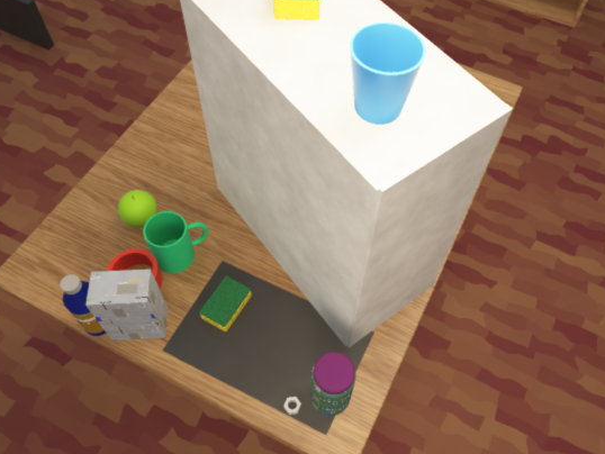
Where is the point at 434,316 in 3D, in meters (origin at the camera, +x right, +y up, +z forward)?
(0.404, -0.273, 1.776)

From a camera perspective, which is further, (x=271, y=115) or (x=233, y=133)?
(x=233, y=133)

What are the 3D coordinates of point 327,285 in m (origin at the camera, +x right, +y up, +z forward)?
(0.043, -0.100, 0.987)

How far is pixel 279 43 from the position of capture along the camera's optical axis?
2.552ft

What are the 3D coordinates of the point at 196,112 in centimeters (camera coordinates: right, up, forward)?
(-25.0, 26.9, 138.4)

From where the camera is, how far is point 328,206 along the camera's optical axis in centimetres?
79.8

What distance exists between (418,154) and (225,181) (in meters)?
0.586

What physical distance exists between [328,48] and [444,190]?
24.5 cm

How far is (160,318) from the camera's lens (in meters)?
1.053

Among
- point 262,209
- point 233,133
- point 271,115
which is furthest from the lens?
point 262,209

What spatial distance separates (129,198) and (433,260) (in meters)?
0.603

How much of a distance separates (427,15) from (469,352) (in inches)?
59.66

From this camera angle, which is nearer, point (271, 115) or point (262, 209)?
point (271, 115)

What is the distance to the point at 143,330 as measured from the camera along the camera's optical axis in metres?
1.061

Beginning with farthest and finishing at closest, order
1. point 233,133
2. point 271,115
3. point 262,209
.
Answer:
point 262,209
point 233,133
point 271,115

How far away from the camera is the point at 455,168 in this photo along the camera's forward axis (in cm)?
74.8

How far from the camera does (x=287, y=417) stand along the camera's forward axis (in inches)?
40.19

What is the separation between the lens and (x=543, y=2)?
2.536 meters

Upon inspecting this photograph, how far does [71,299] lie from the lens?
984mm

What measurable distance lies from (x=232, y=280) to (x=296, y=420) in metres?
0.285

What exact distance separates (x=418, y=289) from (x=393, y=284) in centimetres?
15.7

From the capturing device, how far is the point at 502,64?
2351 mm
